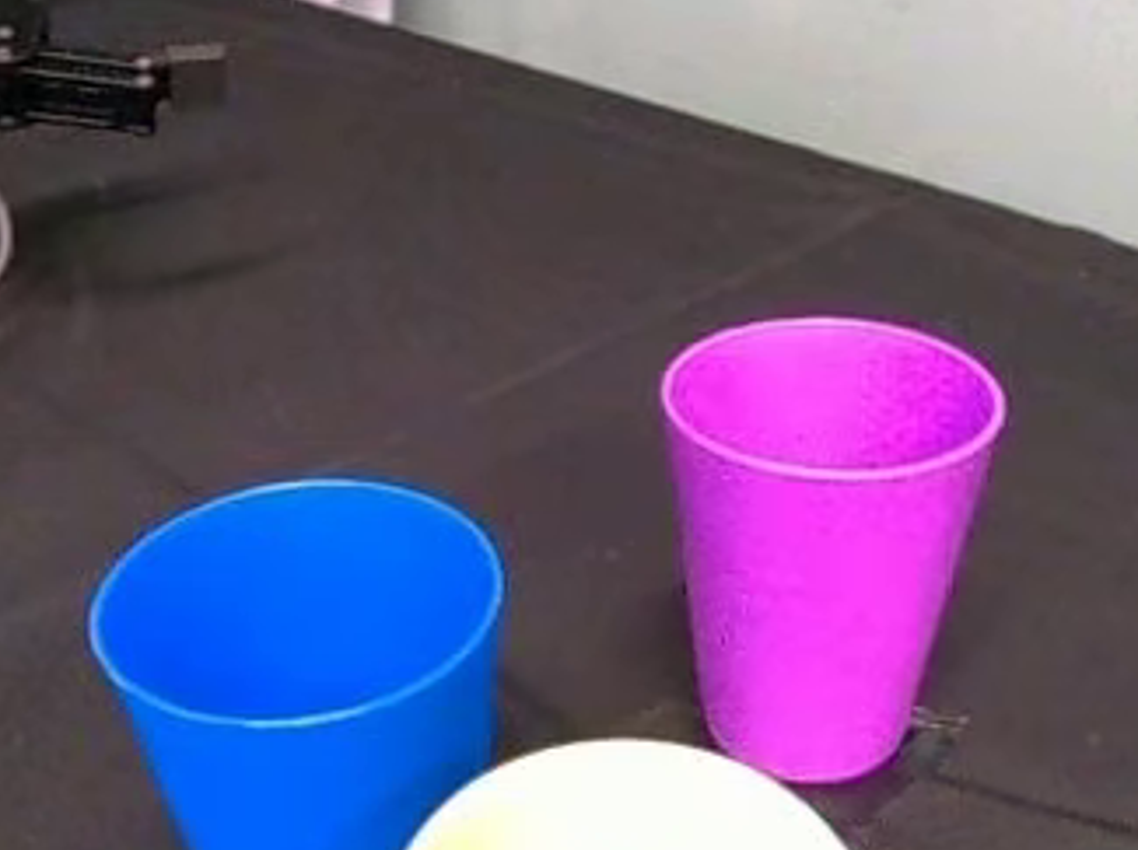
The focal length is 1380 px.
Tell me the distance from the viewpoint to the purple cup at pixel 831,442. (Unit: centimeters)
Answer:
Close to 30.4 cm.
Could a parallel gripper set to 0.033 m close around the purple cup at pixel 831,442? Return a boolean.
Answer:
false
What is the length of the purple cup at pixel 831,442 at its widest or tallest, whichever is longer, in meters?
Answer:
Probably 0.097 m.
